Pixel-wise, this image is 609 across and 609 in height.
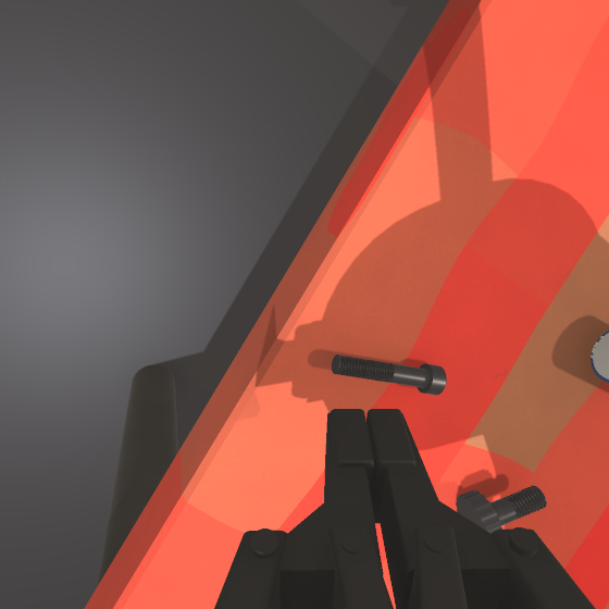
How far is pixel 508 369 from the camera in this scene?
163mm

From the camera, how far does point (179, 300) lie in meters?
1.01

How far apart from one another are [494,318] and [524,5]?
0.300 ft

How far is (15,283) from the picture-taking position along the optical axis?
91.5 cm

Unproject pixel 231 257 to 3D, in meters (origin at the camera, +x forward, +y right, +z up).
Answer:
(1.014, -0.156, 0.101)

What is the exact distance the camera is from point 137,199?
0.94 meters

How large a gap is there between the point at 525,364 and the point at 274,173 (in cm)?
89.4

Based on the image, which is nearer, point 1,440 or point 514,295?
point 514,295

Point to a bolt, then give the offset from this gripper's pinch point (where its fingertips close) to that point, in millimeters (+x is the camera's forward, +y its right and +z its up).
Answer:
(393, 373), offset (25, 12, 13)

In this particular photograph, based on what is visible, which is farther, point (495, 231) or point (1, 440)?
point (1, 440)

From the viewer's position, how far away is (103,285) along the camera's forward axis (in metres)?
0.96

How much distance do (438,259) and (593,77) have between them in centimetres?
7.3

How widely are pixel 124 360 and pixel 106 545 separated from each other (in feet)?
1.68

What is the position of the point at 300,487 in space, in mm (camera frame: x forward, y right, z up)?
(152, -1, -58)

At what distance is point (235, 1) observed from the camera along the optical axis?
0.90 m

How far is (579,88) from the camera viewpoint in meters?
0.14

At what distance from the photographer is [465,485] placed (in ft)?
0.56
